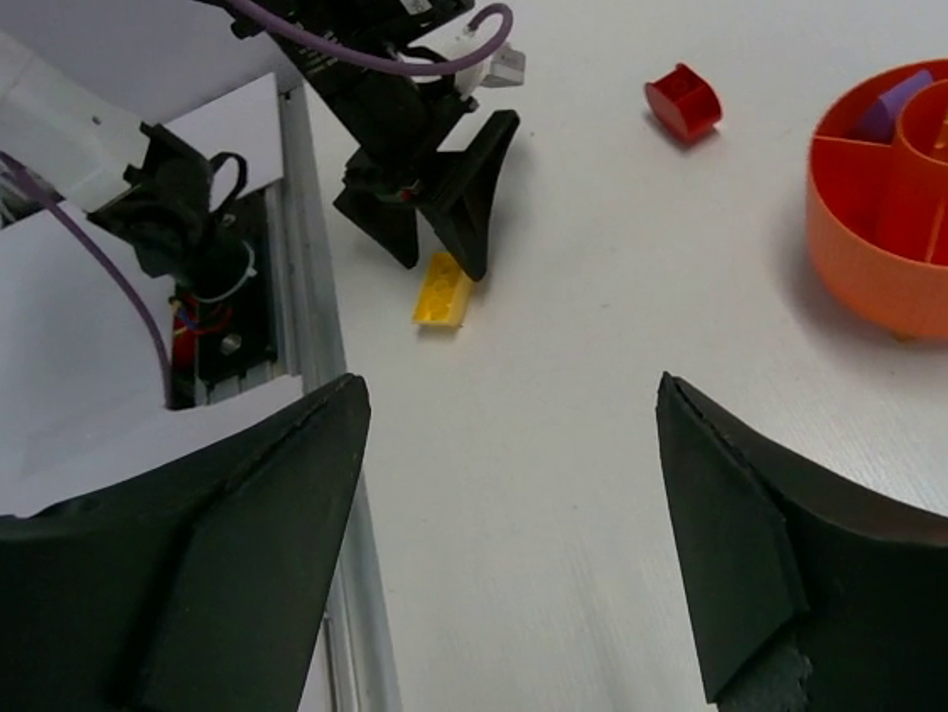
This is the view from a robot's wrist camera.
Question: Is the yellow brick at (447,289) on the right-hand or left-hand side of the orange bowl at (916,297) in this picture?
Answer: Left

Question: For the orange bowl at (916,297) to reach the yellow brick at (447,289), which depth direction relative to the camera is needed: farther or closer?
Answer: Farther

